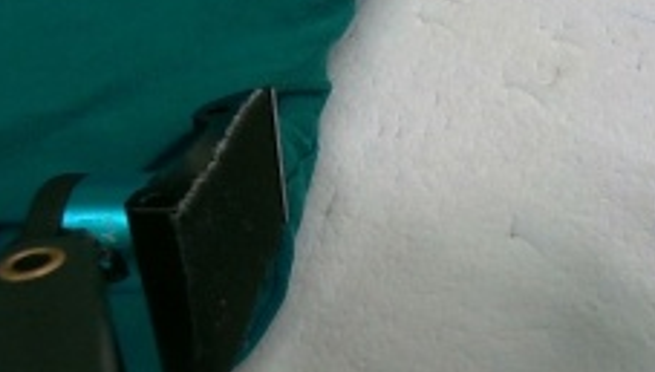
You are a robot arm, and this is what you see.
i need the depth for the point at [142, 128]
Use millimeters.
151 mm.

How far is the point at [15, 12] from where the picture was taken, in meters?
0.184 m.

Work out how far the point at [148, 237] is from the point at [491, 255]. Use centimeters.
6.9 cm.

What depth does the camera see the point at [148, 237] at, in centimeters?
7.6 cm.

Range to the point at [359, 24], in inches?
6.3 in.

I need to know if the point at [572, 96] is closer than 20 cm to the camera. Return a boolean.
True

